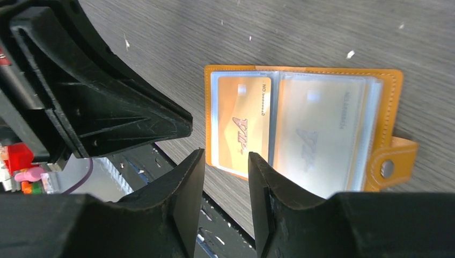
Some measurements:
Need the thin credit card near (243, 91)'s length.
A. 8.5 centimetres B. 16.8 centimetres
A
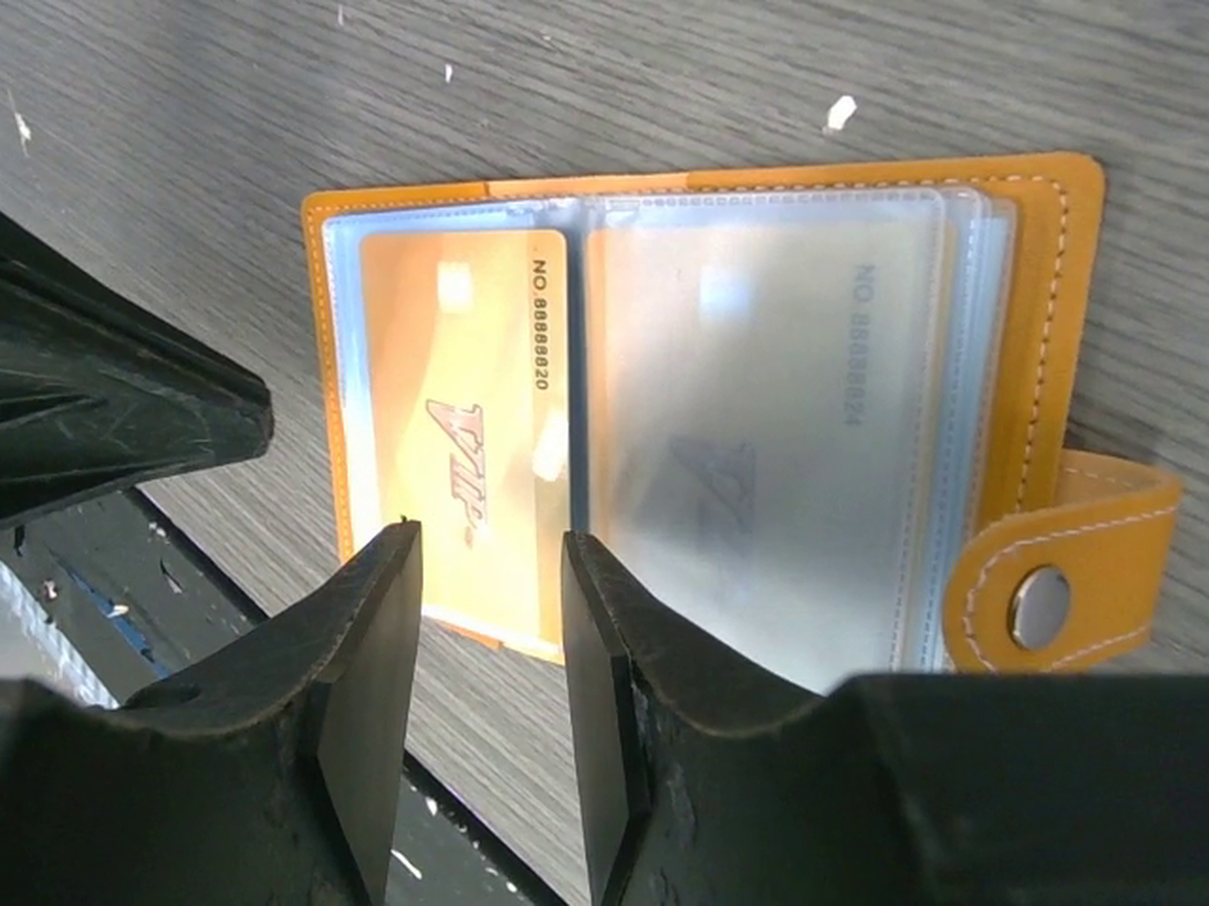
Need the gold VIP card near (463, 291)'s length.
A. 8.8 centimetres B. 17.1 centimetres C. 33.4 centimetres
A
